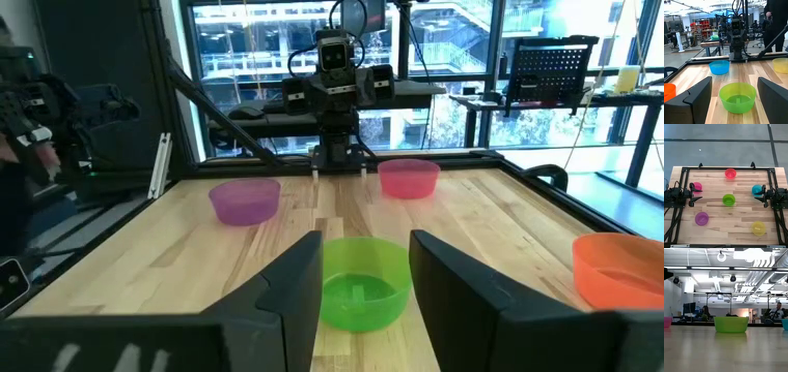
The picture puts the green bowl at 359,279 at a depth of 39.1 cm.
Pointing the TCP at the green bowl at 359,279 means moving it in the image down.
